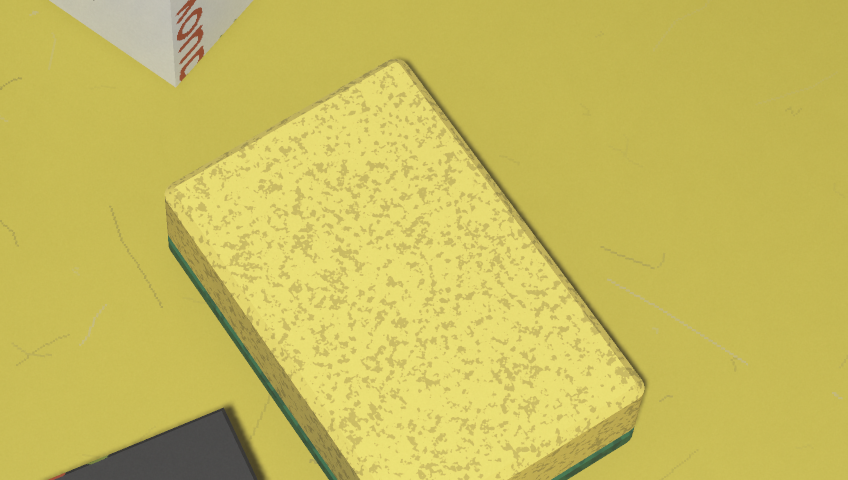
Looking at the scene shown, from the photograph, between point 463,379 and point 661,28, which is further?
point 661,28

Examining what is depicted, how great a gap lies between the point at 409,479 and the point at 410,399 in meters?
0.017

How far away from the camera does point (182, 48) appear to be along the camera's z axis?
0.697 meters

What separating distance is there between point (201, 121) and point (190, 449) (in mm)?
97

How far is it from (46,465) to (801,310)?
6.52 inches

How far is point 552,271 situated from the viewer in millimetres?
664

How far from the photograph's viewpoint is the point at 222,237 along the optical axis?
664mm

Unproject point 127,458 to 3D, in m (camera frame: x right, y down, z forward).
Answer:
(-0.059, 0.043, 0.635)

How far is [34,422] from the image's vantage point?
0.675 m

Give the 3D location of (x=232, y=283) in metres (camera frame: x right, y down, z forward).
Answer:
(-0.040, 0.009, 0.661)

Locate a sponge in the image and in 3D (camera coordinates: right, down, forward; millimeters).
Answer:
[399,296], at (-5, 12, 660)

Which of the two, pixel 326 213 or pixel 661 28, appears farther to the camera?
pixel 661 28

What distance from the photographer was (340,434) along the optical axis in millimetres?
647

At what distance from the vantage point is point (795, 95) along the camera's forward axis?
71.5cm

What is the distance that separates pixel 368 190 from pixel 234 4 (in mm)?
65

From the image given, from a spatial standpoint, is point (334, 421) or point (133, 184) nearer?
point (334, 421)

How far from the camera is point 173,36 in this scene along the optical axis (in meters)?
0.688

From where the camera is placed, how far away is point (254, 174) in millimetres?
671
